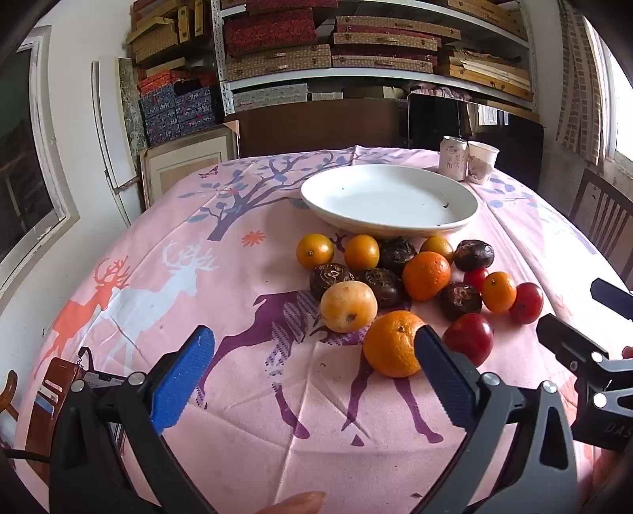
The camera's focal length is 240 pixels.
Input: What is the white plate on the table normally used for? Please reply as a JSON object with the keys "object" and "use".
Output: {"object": "white plate", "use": "holding or serving food"}
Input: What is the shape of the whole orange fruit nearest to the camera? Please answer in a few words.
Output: Roughly spherical
Input: Range to the white plate at pixel column 390, row 198? Round it. Spell it out.
Output: thirty-six centimetres
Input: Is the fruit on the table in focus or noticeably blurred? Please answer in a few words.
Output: In focus
Input: What depth does the camera see pixel column 446, row 308 at? Round it. Spell it out.
Output: eighteen centimetres
